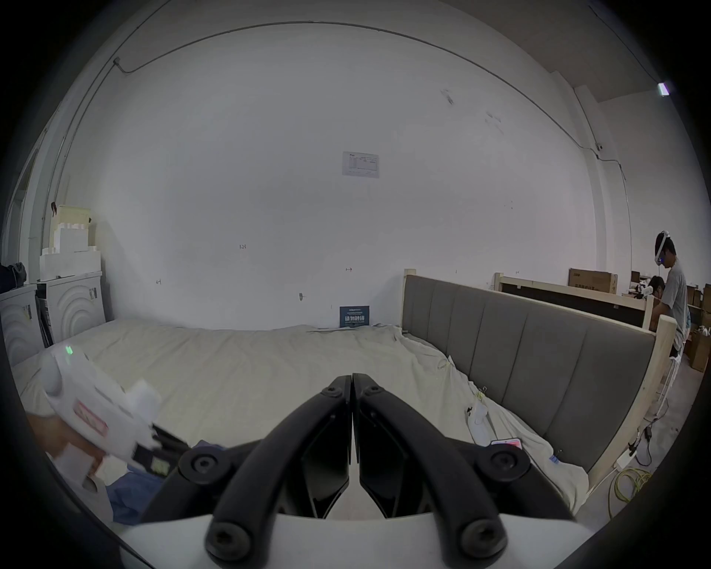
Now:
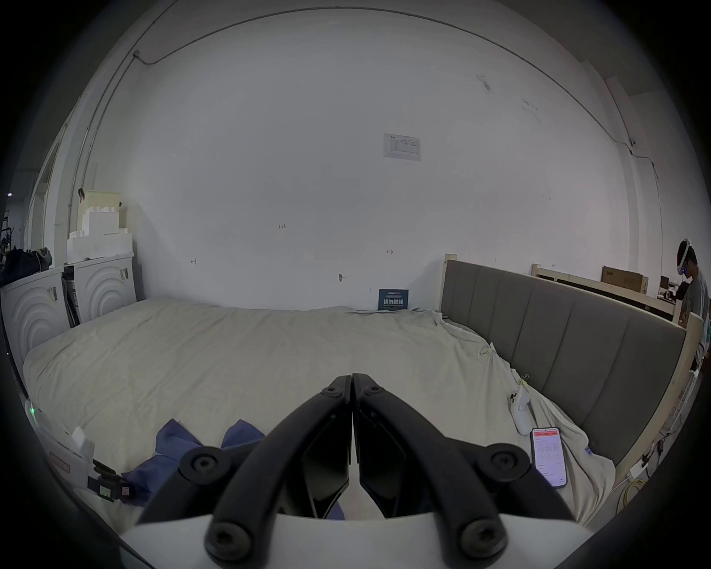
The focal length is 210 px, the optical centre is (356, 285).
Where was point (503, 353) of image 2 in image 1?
[461, 366]
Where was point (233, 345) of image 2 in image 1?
[195, 368]
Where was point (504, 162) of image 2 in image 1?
[465, 175]
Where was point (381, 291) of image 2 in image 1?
[342, 308]
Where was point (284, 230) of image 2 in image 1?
[245, 251]
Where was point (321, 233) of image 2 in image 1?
[281, 253]
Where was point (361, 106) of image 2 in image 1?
[322, 124]
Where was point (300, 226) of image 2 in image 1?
[260, 246]
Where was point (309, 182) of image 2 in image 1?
[268, 201]
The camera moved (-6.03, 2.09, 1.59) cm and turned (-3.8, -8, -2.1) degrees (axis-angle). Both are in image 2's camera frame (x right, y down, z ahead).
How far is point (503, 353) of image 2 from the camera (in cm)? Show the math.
Same point in image 1: (461, 366)
Lens distortion: too large to triangulate
Depth by eye: about 55.7 cm
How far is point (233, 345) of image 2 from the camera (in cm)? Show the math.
Same point in image 1: (195, 368)
Lens distortion: too large to triangulate
Depth by eye: about 65.0 cm
